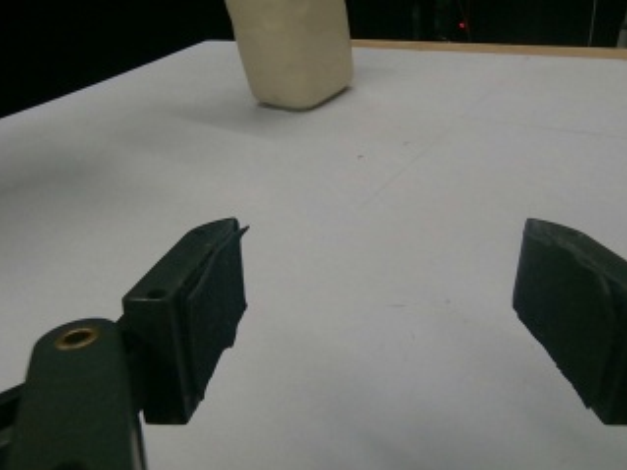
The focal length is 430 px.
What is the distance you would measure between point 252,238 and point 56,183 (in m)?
0.205

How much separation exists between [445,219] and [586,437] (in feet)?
0.394

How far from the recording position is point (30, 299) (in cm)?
23.6

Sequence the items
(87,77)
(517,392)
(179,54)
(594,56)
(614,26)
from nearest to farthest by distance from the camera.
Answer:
(517,392) < (594,56) < (179,54) < (87,77) < (614,26)

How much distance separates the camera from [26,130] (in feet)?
1.556

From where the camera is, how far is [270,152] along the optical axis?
1.064 ft

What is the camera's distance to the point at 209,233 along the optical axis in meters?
0.094

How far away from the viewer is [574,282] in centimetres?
7.6

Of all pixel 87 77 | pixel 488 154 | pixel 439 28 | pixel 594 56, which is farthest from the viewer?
pixel 439 28

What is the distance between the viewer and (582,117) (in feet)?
0.911

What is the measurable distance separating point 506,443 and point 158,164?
306 mm

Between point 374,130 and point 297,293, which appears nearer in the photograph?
point 297,293

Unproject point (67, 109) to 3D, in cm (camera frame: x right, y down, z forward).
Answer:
(-28.4, -14.6, 51.6)

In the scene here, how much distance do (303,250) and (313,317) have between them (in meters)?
0.046

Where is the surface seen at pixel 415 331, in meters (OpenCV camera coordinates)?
(0.041, 0.039, 0.169)

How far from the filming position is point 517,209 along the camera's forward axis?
215 millimetres

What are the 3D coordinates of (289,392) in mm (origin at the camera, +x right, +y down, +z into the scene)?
(-8, 58, 159)

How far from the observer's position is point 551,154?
0.818 feet

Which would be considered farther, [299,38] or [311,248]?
[299,38]

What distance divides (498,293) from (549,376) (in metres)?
0.040

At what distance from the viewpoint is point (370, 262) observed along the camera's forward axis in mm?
206

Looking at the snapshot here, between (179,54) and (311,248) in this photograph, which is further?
(179,54)
